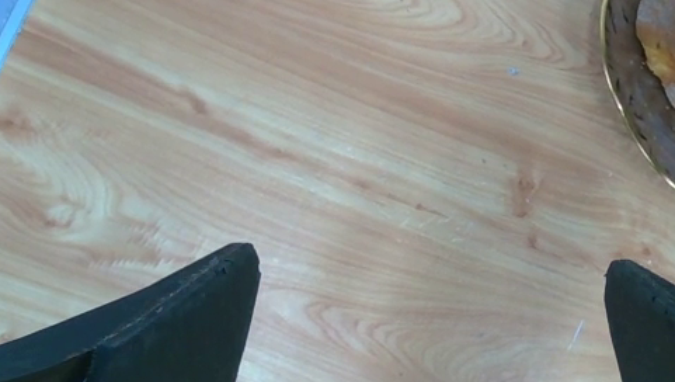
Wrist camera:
- How far is it from the spot at 76,89 over to the spot at 146,87 (inches)?
- 1.6 inches
- What's the depth to the spot at 76,89 (inches)?
- 15.4 inches
- What is the depth value of the spot at 660,146 (inches)?
- 14.4 inches
- In the actual world, the spot at 453,180 is how far from the spot at 528,136 (inches)?
- 2.3 inches
- Estimate depth: the spot at 512,115. [inches]
- 15.1 inches
- camera to the spot at 528,136 distance pls
[inches]
- 15.0 inches
- Where along the depth axis is the spot at 146,87, counting from the camera (inches)?
- 15.4 inches
- How far do you reckon the spot at 660,146 is from the spot at 289,304 (inches)?
- 10.1 inches
